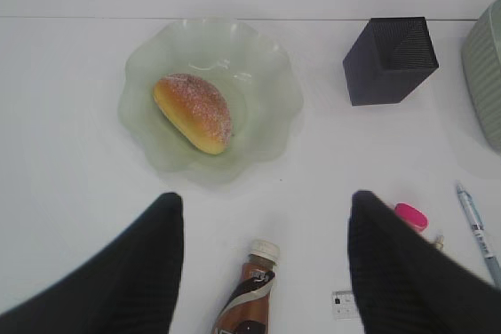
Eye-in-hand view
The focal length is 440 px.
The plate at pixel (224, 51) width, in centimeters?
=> 20.9 cm
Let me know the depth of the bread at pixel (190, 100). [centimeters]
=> 50.4 cm
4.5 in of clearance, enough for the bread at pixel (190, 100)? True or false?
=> true
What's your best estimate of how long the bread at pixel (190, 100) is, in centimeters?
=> 10.8 cm
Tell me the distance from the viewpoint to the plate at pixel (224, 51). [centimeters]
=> 58.5 cm
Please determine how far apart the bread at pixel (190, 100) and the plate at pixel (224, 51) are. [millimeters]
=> 110 mm
